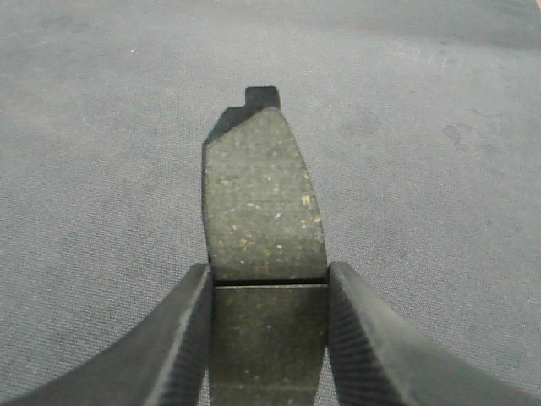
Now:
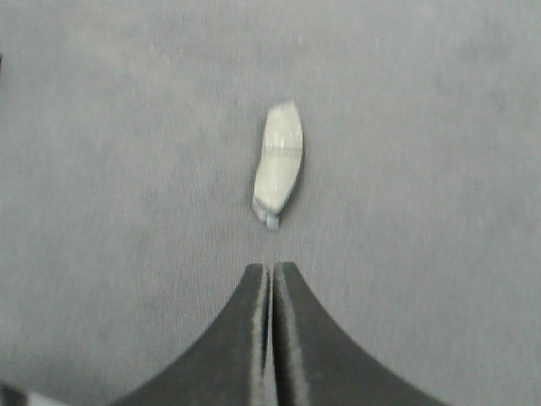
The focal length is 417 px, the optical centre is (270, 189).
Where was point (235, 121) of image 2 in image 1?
[156, 176]
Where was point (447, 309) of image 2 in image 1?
hidden
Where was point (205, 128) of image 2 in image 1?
[128, 182]
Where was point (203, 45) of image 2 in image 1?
[131, 119]
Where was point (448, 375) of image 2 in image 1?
hidden
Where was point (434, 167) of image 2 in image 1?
[325, 209]
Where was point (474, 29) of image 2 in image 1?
[351, 115]
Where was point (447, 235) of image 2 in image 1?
[337, 261]
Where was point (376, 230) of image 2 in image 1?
hidden
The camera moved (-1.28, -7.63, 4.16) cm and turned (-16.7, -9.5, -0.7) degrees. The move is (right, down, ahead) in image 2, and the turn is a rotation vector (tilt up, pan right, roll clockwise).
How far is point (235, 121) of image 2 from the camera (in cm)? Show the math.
Same point in image 1: (156, 176)
Lens distortion: small
With the camera's turn undone = (156, 176) rotated by (16.7, 9.5, 0.7) degrees = (225, 51)
Parallax in y = 51 - 121 = -70 px
Pixels from centre = 51 - 189 = -138 px
Depth = (focal length * move down - pixels from centre * move ahead) / parallax = (417 * (-7.63) - (-138) * 4.16) / (-70) = (-3181.71 - (-574.08)) / (-70) = -2607.63 / (-70) = 37.3 cm
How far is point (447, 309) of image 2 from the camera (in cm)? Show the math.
Same point in image 1: hidden, so can't triangulate
Depth by eye ~ 29.1 cm
